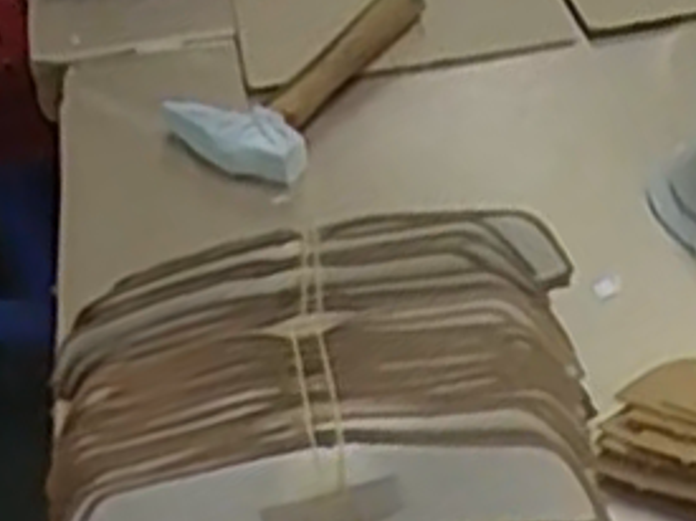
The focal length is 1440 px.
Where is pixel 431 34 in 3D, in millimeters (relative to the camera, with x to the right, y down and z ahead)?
(51, -138, 880)

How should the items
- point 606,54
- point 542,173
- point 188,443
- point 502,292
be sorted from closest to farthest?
point 188,443 < point 502,292 < point 542,173 < point 606,54

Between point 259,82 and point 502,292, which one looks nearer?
point 502,292

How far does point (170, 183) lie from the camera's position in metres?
0.831

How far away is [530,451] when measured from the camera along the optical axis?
1.626 feet

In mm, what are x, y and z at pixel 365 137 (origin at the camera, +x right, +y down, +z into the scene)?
(10, -70, 823)

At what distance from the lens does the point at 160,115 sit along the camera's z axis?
32.63 inches

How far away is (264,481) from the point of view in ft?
1.606

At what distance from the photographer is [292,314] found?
1.784ft

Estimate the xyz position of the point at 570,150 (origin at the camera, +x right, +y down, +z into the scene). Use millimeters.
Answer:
(124, -61, 805)

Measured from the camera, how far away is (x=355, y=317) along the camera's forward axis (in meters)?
0.540

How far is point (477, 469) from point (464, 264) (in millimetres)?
92

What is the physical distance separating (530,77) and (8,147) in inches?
23.07

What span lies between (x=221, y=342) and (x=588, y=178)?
0.309 meters

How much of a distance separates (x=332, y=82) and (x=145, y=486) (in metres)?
0.413

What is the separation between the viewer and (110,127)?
87.3 cm

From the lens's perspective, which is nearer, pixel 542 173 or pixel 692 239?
pixel 692 239

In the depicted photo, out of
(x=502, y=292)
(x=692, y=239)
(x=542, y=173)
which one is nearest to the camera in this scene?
(x=502, y=292)

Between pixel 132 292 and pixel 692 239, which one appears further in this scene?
pixel 692 239

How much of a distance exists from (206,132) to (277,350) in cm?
31.0

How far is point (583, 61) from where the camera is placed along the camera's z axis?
34.08 inches

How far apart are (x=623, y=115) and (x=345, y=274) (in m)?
0.320

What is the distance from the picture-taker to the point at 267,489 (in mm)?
491
